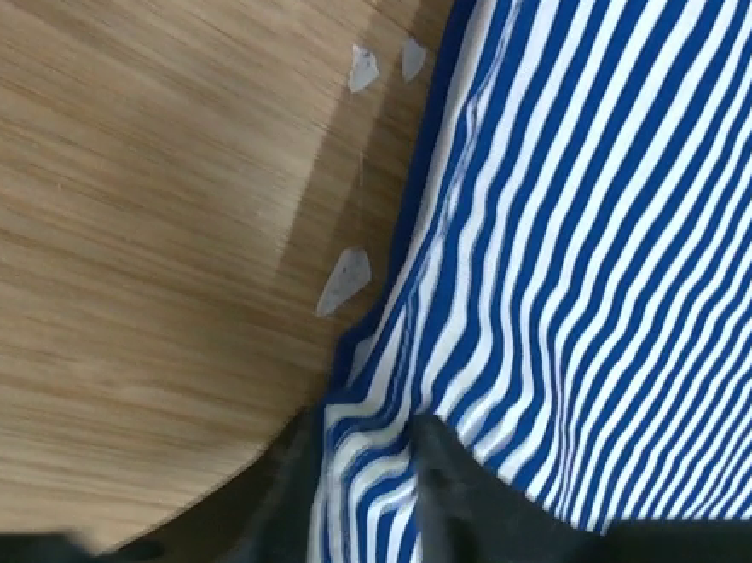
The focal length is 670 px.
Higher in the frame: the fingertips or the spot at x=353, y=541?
In the frame, the fingertips appear higher than the spot at x=353, y=541.
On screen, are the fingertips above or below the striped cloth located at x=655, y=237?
In the photo, the fingertips are below the striped cloth located at x=655, y=237.
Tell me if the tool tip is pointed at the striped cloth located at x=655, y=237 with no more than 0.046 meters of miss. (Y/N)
N
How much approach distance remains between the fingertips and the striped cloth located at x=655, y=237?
Still 0.046 meters.
